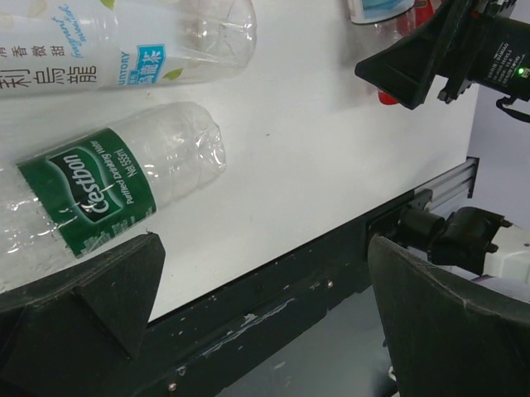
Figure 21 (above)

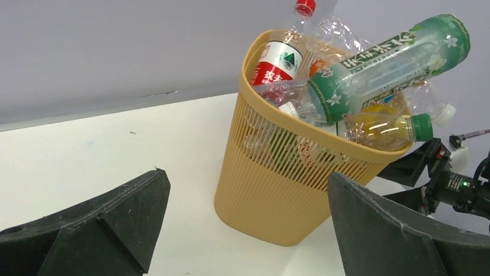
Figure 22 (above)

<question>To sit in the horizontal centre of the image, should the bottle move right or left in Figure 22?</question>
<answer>Left</answer>
